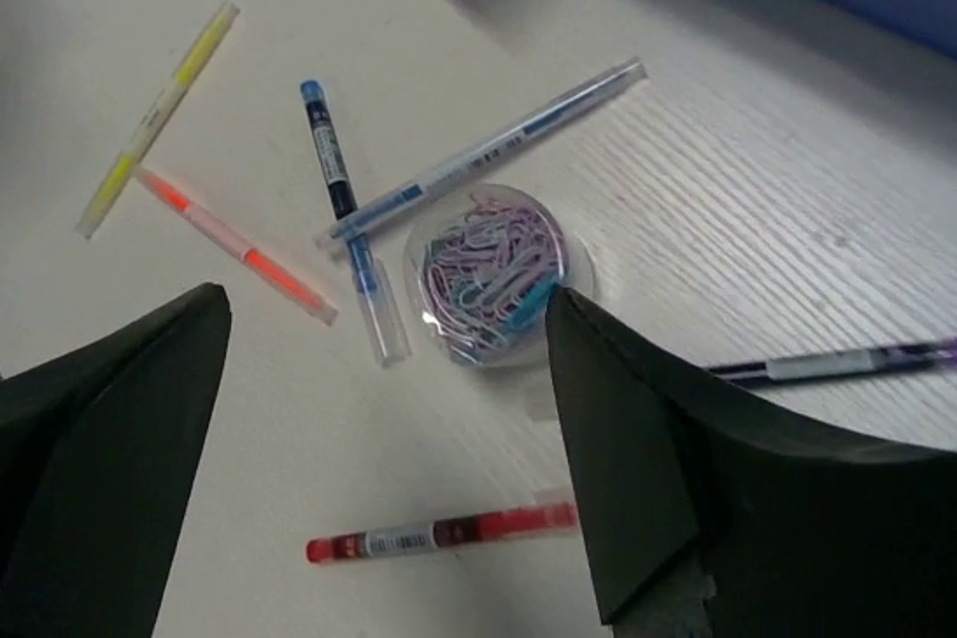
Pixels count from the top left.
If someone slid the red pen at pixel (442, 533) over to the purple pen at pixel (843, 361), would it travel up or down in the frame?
Up
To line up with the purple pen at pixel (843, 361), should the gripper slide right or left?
Right
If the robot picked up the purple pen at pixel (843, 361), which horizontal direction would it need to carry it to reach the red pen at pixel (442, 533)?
Left
